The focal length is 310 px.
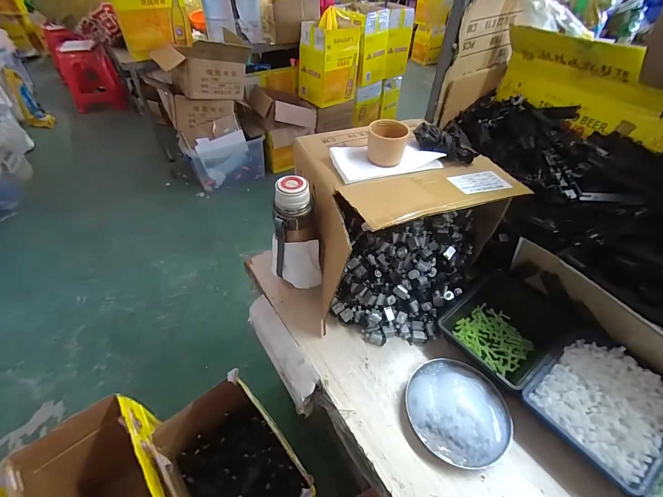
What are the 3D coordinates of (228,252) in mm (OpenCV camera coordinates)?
(-537, 22, 1623)

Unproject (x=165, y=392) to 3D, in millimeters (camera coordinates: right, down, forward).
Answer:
(-607, 526, 1137)

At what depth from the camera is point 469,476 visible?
40.7cm

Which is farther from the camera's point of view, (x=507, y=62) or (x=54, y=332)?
(x=54, y=332)

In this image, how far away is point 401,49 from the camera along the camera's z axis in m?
2.202

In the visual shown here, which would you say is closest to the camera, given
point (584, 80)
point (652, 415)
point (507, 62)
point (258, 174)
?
point (652, 415)

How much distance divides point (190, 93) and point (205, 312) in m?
1.095

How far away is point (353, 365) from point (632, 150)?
60.9 centimetres

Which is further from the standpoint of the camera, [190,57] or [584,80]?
[190,57]

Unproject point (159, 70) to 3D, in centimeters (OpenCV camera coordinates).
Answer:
(-88.2, -91.5, 160.0)

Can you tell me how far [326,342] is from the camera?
0.535m

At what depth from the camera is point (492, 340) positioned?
541mm

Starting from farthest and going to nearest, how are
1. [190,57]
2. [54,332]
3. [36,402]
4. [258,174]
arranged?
[258,174]
[190,57]
[54,332]
[36,402]

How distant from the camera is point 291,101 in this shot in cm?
198.5

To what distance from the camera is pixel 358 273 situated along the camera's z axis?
561mm

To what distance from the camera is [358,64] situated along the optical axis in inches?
79.97

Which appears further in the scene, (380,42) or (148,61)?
(380,42)

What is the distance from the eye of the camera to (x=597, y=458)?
0.380 metres

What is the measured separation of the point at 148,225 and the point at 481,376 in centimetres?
181.4

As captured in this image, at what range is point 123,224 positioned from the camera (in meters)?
1.729

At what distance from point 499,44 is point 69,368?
1.676 m

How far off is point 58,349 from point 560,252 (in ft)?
5.381

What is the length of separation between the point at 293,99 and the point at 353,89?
435 millimetres
